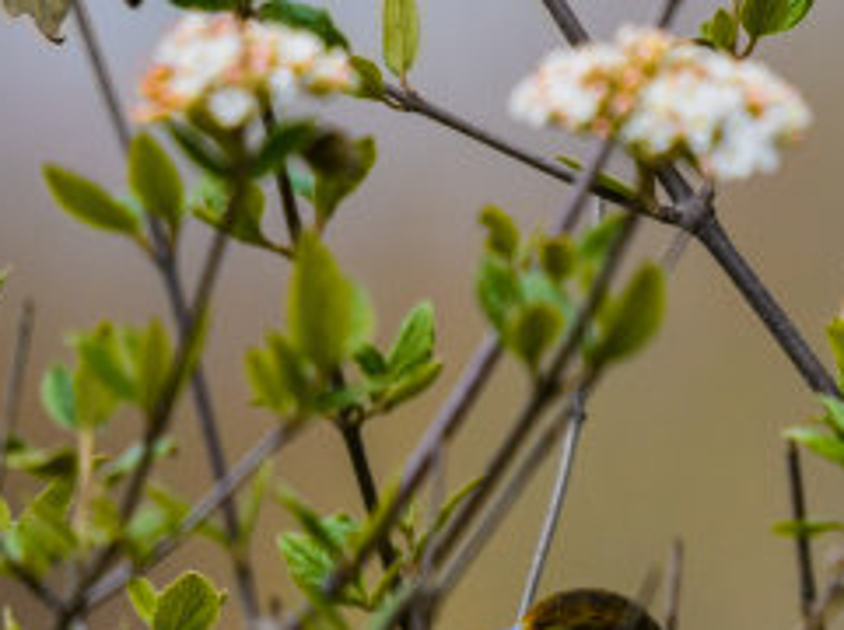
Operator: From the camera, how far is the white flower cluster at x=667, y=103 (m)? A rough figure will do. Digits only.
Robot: 0.91
